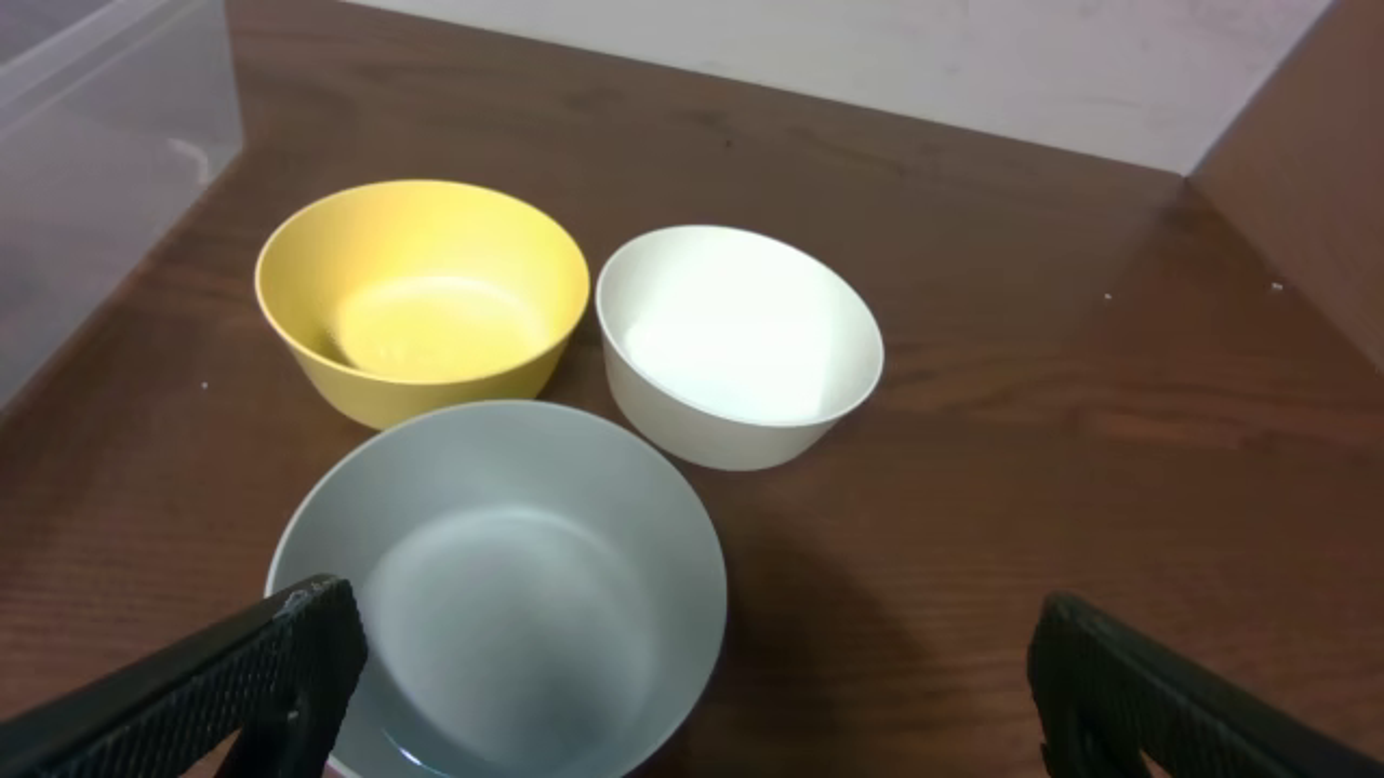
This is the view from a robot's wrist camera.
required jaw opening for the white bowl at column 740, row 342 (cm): 11.6
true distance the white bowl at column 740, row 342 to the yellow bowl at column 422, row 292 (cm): 14.8
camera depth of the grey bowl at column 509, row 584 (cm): 23.3
